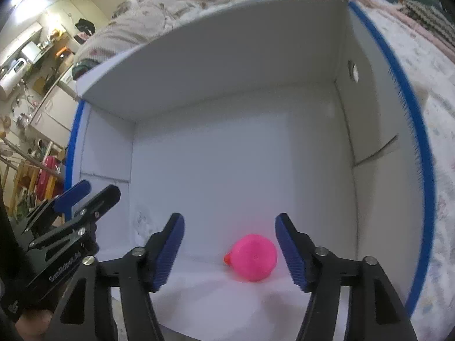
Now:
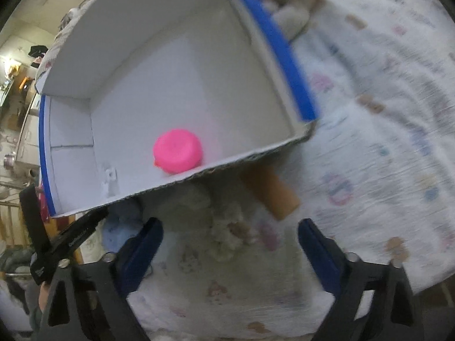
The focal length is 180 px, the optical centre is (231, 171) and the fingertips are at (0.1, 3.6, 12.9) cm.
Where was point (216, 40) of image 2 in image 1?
[318, 138]
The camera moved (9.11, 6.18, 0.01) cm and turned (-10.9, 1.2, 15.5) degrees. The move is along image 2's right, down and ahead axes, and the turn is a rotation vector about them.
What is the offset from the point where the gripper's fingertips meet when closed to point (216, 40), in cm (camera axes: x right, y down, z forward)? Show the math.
Same point in image 1: (318, 138)
Lens distortion: too large to triangulate
Depth by eye ≈ 16.6 cm
Right of the camera ≈ -1.7 cm
Down from the camera ≈ -15.0 cm
From the fingertips = (right, down, depth) - fingertips = (-1.7, -15.0, 16.6) - (0.1, 3.6, 12.9) = (-1.8, -18.6, 3.7) cm
If I closed now, would that point be between the fingertips? no
